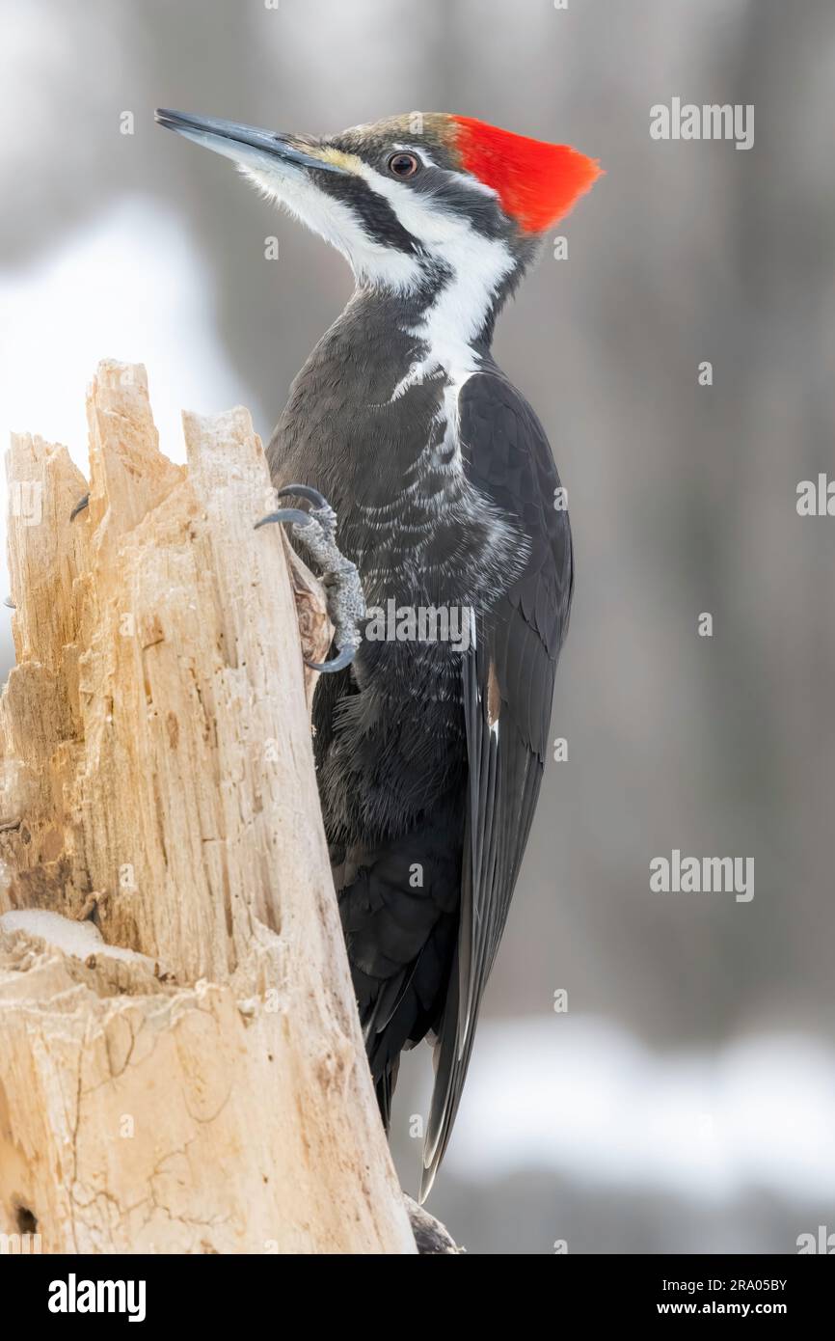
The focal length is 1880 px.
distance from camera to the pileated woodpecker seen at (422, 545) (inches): 24.0
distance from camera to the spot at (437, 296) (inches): 25.2
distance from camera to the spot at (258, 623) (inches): 19.9
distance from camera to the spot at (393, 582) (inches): 23.9
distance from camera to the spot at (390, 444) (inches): 24.0
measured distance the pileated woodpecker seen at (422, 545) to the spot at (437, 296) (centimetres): 9.2
